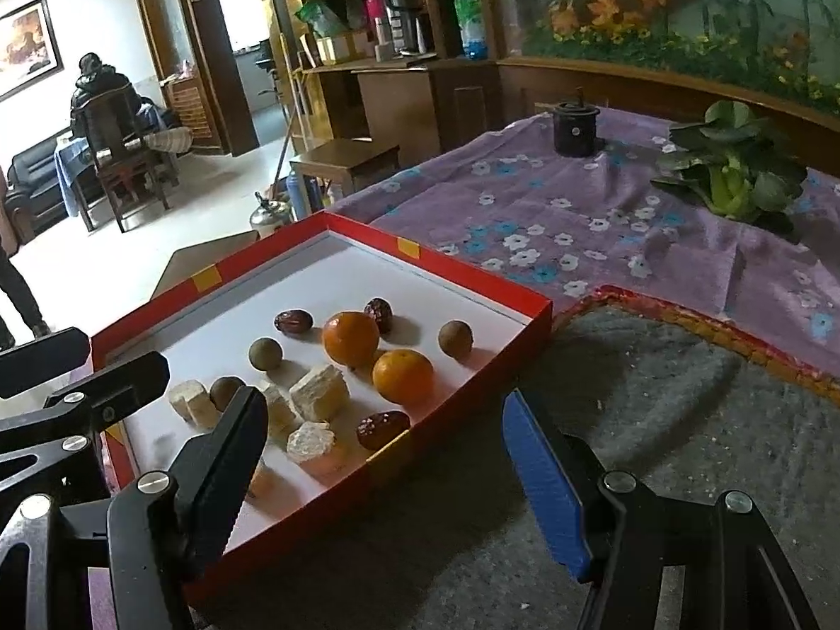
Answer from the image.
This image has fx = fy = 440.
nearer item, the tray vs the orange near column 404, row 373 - the orange
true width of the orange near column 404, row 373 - 0.033 m
